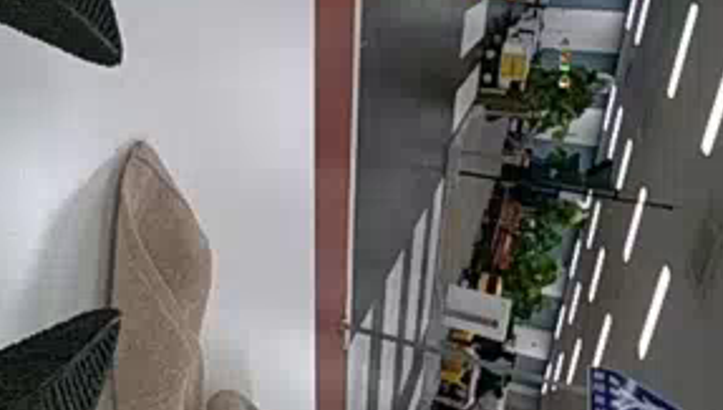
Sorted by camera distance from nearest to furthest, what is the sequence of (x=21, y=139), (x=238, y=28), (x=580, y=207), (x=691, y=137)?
1. (x=21, y=139)
2. (x=238, y=28)
3. (x=691, y=137)
4. (x=580, y=207)

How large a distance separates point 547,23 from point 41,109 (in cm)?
1514.6

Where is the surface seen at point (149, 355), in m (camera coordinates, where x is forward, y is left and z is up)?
(0.294, 0.116, -0.083)

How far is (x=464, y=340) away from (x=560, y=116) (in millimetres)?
3986

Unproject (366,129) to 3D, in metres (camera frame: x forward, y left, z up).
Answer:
(3.482, -0.028, 0.484)

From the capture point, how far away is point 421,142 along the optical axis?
5.157 metres

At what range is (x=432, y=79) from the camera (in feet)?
16.766

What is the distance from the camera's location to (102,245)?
1.046 ft

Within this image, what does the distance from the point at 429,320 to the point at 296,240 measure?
23.411 ft

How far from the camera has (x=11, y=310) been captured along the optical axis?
266 mm

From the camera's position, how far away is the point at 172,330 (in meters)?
0.298

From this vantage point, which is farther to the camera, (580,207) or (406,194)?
(580,207)

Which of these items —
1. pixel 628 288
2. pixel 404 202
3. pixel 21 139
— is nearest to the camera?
pixel 21 139

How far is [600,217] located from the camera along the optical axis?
461.60 inches

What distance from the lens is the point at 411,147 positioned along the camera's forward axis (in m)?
4.815

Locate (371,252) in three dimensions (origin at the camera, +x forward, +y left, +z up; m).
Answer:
(4.122, -0.069, -0.356)

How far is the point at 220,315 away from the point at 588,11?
1499.0cm

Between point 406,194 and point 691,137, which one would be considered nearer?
point 406,194

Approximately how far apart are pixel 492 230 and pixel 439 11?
27.208 feet

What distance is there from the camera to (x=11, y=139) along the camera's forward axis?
254 millimetres

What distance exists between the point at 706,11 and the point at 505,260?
5996mm

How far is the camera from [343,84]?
2.958 m

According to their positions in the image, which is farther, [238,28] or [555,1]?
[555,1]
